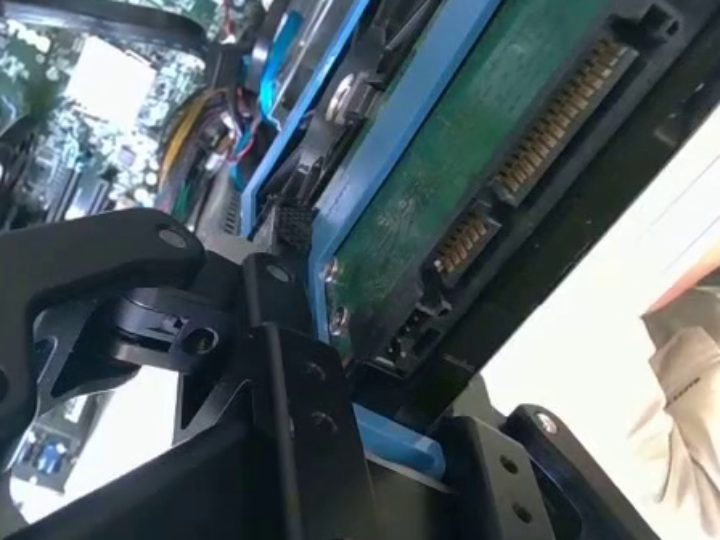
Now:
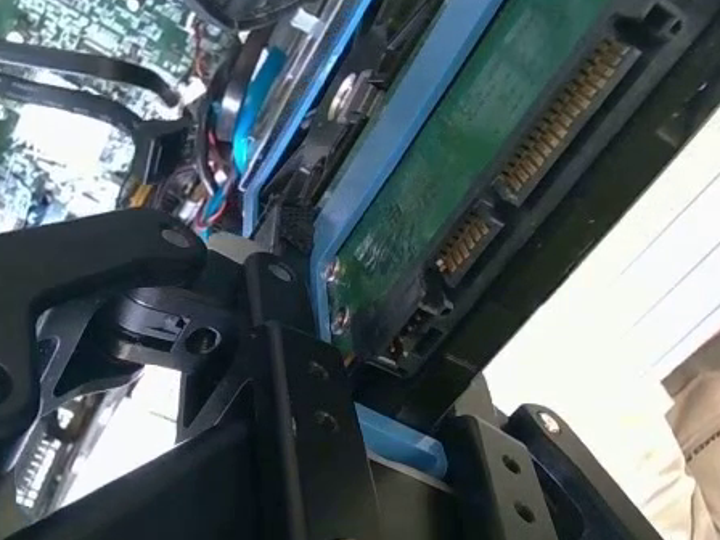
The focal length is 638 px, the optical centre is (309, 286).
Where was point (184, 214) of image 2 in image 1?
[210, 165]
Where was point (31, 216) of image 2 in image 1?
[78, 165]
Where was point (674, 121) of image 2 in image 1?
on the gripper
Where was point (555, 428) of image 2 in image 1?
on the gripper
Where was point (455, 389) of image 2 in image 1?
on the gripper
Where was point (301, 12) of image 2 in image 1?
out of view
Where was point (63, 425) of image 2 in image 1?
hidden
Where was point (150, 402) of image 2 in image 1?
hidden
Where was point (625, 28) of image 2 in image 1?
on the gripper
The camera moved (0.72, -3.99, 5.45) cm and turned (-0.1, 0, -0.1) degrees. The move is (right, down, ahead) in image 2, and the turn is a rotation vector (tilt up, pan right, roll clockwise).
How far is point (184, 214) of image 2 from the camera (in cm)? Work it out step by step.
In image 1: (210, 165)
Lens distortion: small
Without the rotation = (210, 165) rotated by (0.1, 0, 0.1) degrees = (210, 164)
Parallax in y = 164 - 214 = -50 px
Pixels from centre = 164 - 286 = -122 px
Depth = (focal length × move down - pixels from centre × move ahead) / parallax = (638 × (-3.99) - (-122) × 5.45) / (-50) = (-2545.62 - (-664.9)) / (-50) = -1880.72 / (-50) = 37.6 cm
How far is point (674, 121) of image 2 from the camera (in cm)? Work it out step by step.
In image 1: it moves with the camera, so can't triangulate
Estimated depth ≈ 8.1 cm
